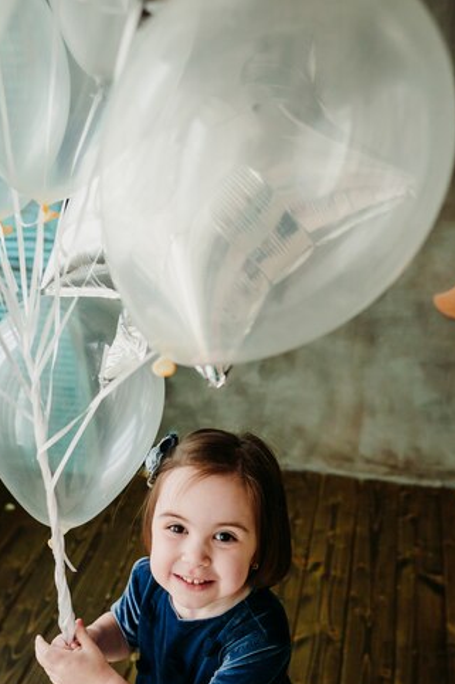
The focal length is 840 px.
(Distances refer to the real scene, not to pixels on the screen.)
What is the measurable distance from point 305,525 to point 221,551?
59.5 inches

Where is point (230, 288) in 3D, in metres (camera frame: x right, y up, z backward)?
(0.00, 0.05, -0.79)

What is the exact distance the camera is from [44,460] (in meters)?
1.01

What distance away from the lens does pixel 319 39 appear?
2.28 ft

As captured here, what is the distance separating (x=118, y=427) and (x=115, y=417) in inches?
0.6

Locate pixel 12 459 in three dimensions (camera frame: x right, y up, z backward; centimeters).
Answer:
(-30, -16, -116)

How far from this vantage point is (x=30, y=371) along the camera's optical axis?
984mm

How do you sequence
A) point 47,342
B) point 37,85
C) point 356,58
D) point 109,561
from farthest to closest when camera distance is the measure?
point 109,561 → point 47,342 → point 37,85 → point 356,58

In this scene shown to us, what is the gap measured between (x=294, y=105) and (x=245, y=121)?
0.04 metres

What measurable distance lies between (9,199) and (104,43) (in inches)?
11.2

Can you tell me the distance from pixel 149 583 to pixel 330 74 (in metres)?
0.78

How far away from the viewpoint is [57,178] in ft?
3.39

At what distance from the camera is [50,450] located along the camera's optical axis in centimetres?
116

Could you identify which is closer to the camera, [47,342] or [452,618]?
[47,342]

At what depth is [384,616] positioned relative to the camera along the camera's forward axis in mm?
2150

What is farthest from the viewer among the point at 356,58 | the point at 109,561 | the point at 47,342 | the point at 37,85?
the point at 109,561

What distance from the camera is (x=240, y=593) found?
1.12m

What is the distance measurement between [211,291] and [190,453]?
0.35 metres

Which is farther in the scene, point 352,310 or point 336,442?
point 336,442

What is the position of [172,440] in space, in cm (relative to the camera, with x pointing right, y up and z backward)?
(-8, -14, -117)

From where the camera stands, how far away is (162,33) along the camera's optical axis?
0.72m

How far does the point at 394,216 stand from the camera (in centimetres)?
76

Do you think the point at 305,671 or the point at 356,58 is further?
the point at 305,671
